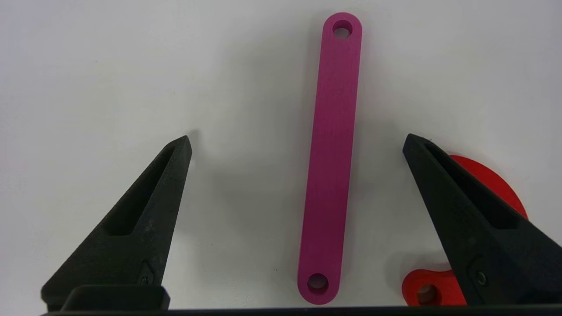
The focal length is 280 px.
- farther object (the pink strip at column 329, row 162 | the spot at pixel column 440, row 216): the pink strip at column 329, row 162
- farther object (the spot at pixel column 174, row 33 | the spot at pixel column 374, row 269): the spot at pixel column 174, row 33
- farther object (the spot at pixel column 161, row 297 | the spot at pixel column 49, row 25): the spot at pixel column 49, row 25
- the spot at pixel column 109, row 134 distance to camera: 14.5 centimeters
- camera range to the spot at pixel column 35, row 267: 14.0 centimeters
